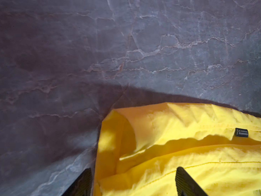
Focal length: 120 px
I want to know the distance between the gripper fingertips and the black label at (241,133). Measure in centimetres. 22.3 centimetres
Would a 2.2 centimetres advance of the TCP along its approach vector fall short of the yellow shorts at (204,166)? yep
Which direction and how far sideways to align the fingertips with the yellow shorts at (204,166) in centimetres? right: 9.8 centimetres
